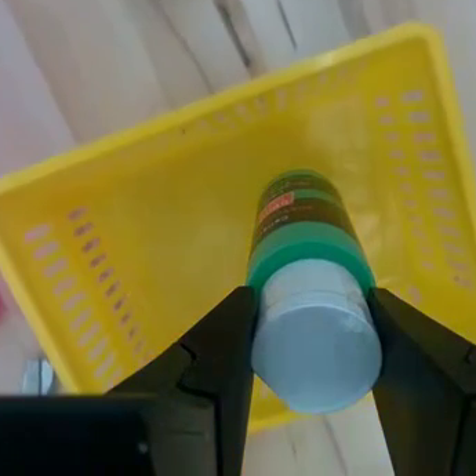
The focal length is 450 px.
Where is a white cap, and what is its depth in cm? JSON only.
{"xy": [315, 345], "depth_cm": 8.8}
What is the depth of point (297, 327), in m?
0.09
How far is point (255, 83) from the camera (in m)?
0.13
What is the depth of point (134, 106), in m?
0.19
